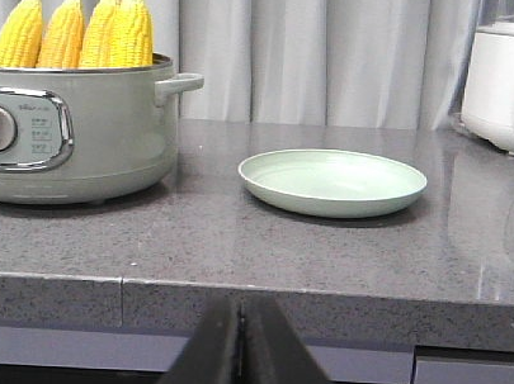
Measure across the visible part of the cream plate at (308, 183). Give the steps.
Actual size ≈ 18.8 cm
Edges: (245, 183), (425, 183)
Size in the image = 425 - 245 = 180 px
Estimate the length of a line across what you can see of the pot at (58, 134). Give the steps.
Actual size ≈ 12.3 cm
Edges: (56, 203), (61, 70)
Size in the image = √((61 - 56)² + (203 - 70)²) = 133 px
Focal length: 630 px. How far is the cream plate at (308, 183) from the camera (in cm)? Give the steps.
Depth = focal length · actual size / size in the image = 630 · 18.8 / 180 = 65.8 cm
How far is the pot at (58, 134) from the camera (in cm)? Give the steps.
Depth = focal length · actual size / size in the image = 630 · 12.3 / 133 = 58.3 cm
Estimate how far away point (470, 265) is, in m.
0.52
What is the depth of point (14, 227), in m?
0.56
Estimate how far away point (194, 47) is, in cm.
106.6
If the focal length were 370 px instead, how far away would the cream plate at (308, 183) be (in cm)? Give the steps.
Depth = focal length · actual size / size in the image = 370 · 18.8 / 180 = 38.6 cm
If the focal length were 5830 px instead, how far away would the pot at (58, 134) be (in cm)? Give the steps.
Depth = focal length · actual size / size in the image = 5830 · 12.3 / 133 = 539.2 cm
